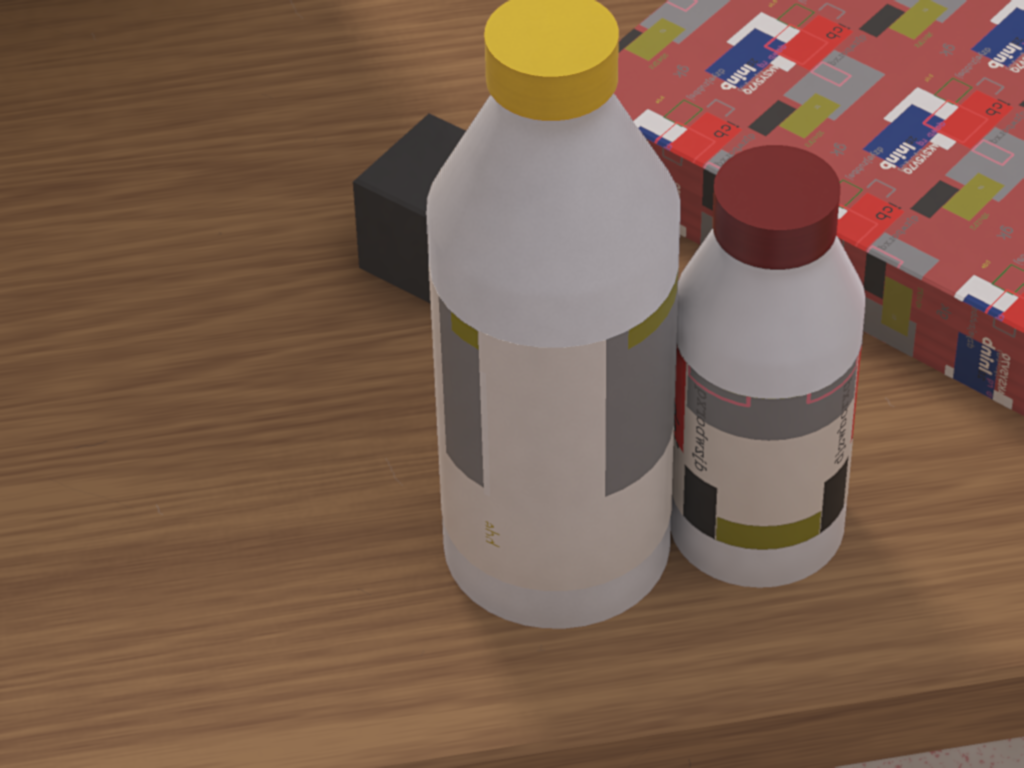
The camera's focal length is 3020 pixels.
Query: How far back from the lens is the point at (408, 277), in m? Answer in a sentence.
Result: The picture puts the point at (408, 277) at a depth of 0.859 meters.
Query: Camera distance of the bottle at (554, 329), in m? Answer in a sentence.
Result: The bottle at (554, 329) lies at roughly 0.700 meters from the camera.
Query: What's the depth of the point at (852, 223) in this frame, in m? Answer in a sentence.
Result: The point at (852, 223) lies at roughly 0.836 meters from the camera.
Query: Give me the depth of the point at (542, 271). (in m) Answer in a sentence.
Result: The point at (542, 271) lies at roughly 0.690 meters from the camera.
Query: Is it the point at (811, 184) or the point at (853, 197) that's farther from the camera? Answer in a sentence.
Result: Of the point at (811, 184) and the point at (853, 197), the more remote from the camera is the point at (853, 197).
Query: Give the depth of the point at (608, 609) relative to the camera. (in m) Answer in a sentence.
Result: The point at (608, 609) has a depth from the camera of 0.778 meters.
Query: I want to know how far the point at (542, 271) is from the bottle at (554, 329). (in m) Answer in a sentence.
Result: From the point at (542, 271) to the bottle at (554, 329) it is 0.017 meters.
